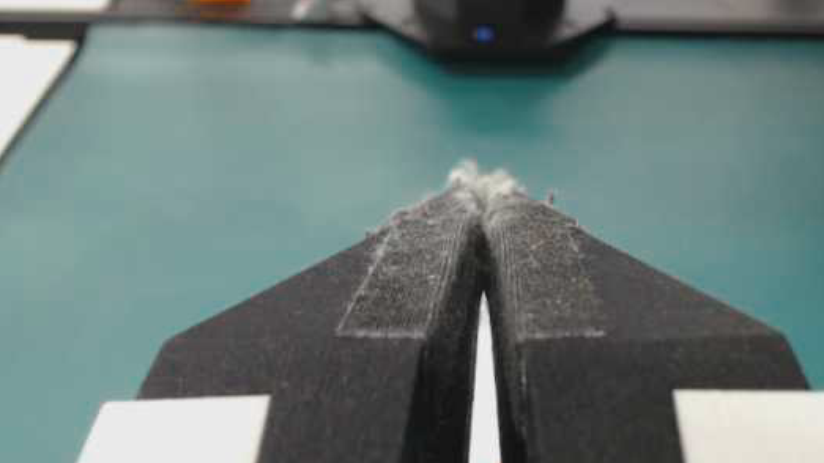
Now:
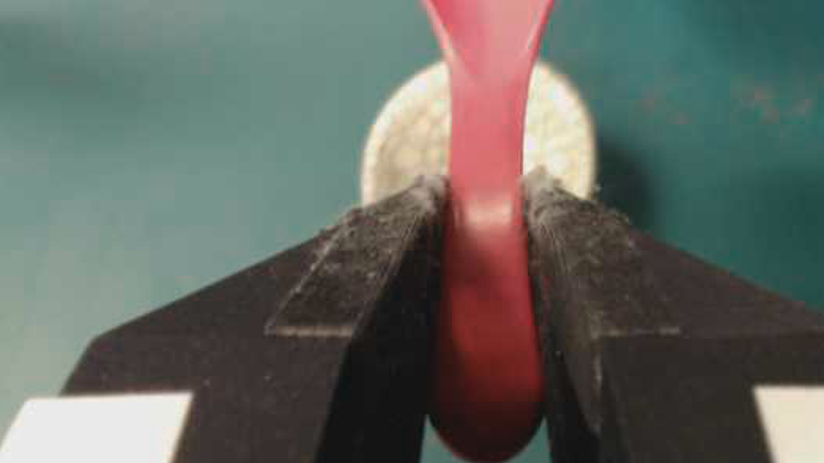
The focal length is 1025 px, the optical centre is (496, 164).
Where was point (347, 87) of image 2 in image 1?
out of view
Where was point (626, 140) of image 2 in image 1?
out of view
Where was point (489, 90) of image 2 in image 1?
out of view
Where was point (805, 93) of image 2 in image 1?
out of view
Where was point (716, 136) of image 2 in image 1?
out of view
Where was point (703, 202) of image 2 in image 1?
out of view
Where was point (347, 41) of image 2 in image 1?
out of view
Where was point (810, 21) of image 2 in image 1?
out of view
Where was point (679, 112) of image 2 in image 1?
out of view
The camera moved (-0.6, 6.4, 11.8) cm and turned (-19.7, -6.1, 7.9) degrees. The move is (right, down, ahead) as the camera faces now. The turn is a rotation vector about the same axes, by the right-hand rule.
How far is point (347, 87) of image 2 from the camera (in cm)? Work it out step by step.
In image 1: out of view, so can't triangulate
Depth by eye: about 35.0 cm
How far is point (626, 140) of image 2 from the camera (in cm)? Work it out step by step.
In image 1: out of view, so can't triangulate
Depth by eye: about 31.6 cm
